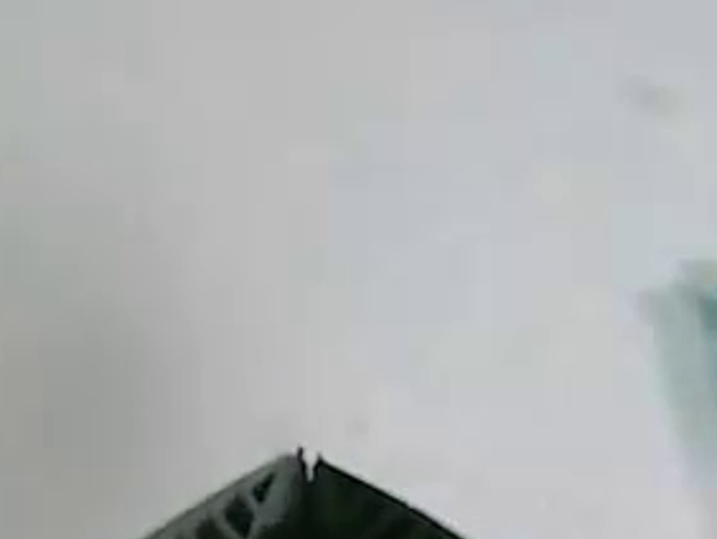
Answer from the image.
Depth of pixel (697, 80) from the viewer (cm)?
approximately 44.0 cm
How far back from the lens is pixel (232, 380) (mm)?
approximately 334 mm
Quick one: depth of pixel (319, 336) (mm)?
approximately 345 mm
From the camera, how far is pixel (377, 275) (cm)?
approximately 36.2 cm
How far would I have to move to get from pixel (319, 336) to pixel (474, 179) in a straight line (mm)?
approximately 88 mm
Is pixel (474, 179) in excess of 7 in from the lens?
yes
